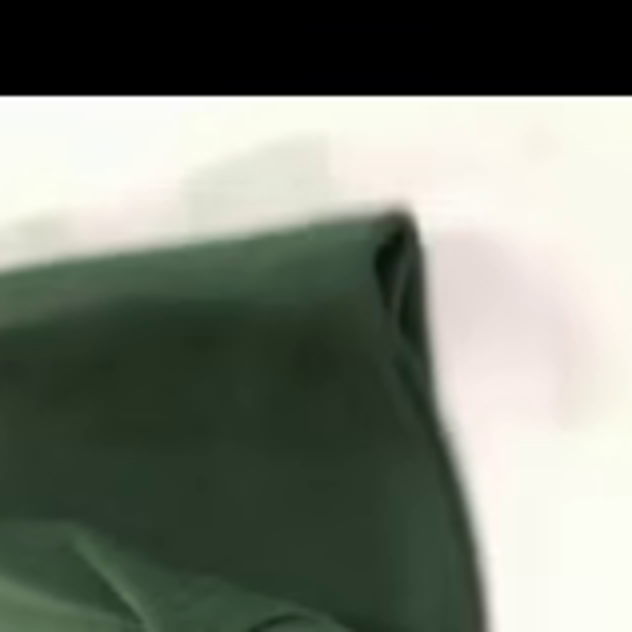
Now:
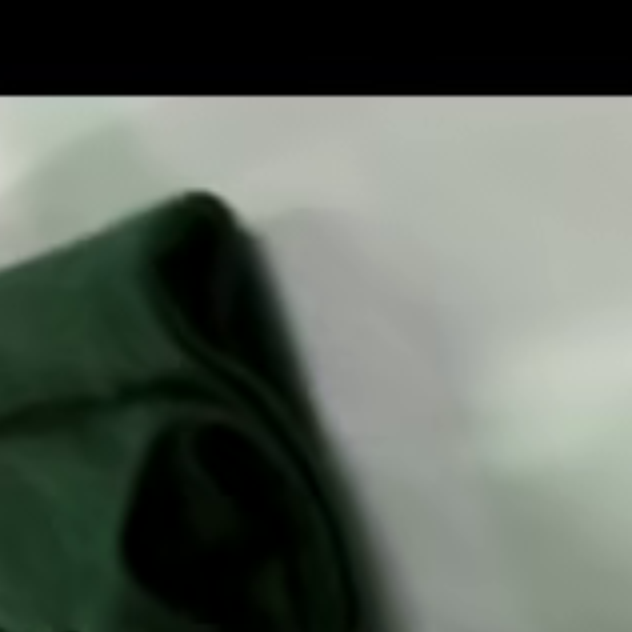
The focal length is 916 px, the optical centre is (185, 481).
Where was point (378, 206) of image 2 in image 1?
[528, 243]
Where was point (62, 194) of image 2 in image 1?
[217, 195]
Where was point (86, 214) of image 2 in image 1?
[238, 214]
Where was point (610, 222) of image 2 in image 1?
out of view
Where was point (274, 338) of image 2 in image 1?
[404, 335]
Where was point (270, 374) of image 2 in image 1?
[393, 364]
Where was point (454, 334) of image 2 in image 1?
[571, 347]
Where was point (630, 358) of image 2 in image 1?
out of view
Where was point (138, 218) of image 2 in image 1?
[298, 225]
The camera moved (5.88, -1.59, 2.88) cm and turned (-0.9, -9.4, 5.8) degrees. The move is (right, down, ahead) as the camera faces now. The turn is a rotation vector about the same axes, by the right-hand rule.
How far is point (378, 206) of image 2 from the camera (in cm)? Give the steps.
Same point in image 1: (528, 243)
Lens distortion: small
Without the rotation = (528, 243) rotated by (0.9, 9.4, -5.8) degrees = (684, 164)
Parallax in x = 684 - 378 = 306 px
Pixels from centre = 684 - 185 = 499 px
Depth = (focal length * move right - pixels from centre * move ahead) / parallax = (916 * 5.88 - 499 * 2.88) / 306 = (5386.08 - 1437.12) / 306 = 3948.96 / 306 = 12.9 cm
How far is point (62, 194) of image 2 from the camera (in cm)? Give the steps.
Same point in image 1: (217, 195)
Lens distortion: small
Without the rotation = (217, 195) rotated by (0.9, 9.4, -5.8) degrees = (339, 165)
Parallax in x = 339 - 62 = 277 px
Pixels from centre = 339 - 185 = 154 px
Depth = (focal length * move right - pixels from centre * move ahead) / parallax = (916 * 5.88 - 154 * 2.88) / 277 = (5386.08 - 443.52) / 277 = 4942.56 / 277 = 17.8 cm
